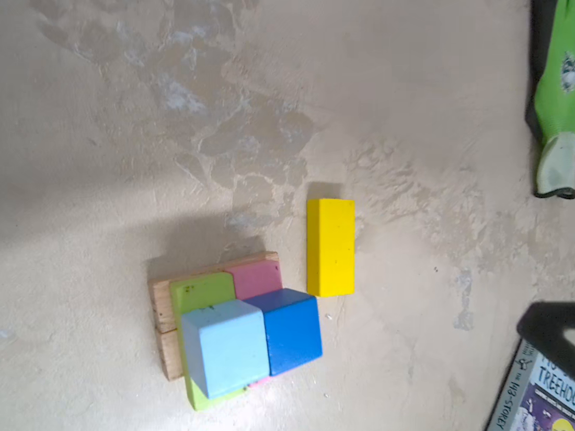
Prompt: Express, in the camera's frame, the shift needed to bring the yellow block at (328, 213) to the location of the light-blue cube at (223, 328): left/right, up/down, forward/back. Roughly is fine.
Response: left 6 cm, down 5 cm and back 8 cm

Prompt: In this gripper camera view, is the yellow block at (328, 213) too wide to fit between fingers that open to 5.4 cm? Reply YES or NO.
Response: NO

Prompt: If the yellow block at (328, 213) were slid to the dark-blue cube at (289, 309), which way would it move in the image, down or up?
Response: down

